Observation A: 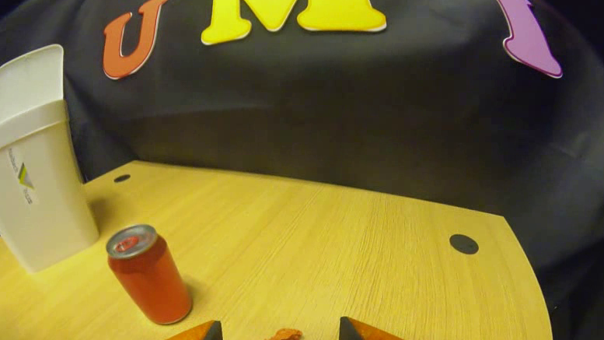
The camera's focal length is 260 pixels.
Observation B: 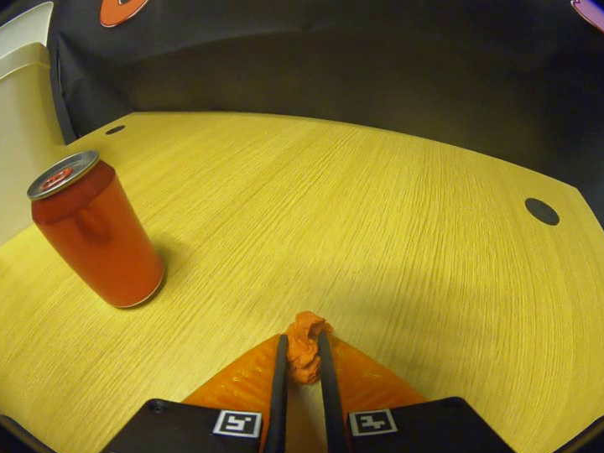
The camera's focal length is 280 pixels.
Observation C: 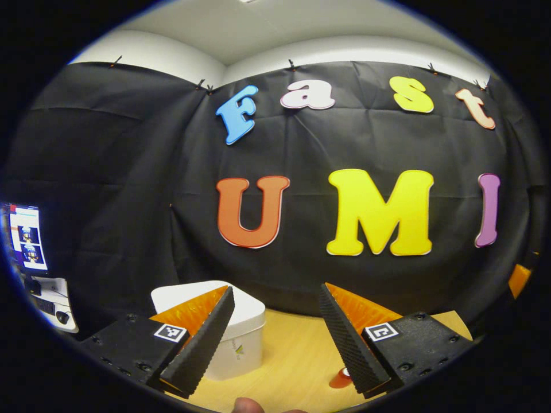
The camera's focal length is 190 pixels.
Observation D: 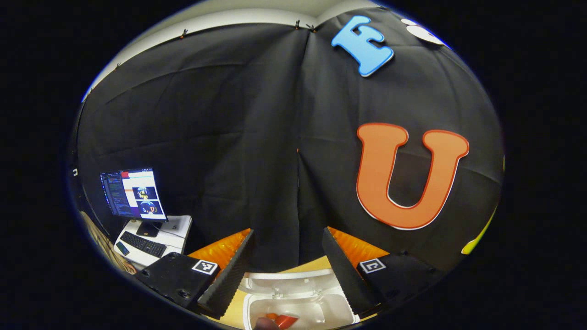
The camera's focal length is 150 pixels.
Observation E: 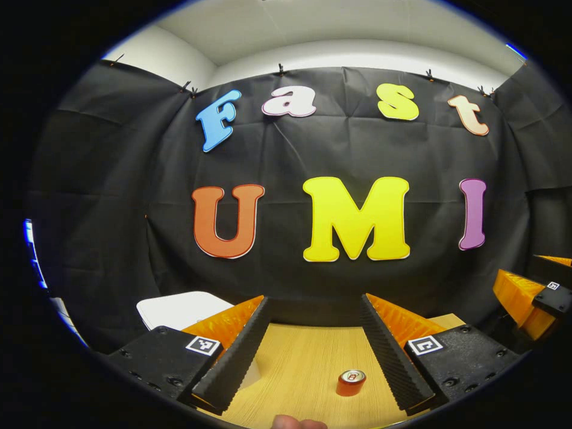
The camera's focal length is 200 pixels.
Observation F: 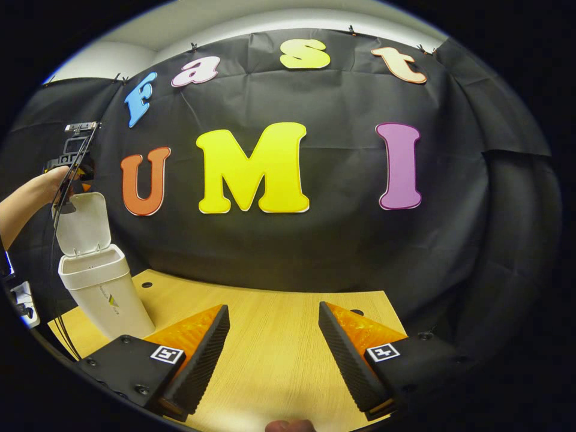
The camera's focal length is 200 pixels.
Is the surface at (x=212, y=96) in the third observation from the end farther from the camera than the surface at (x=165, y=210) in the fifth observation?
No
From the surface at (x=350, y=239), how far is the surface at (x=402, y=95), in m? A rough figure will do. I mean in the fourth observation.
0.38 meters
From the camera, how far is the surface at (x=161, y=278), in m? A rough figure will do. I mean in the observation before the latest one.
0.70 meters
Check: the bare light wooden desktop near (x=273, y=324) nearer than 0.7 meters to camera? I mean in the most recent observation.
Yes
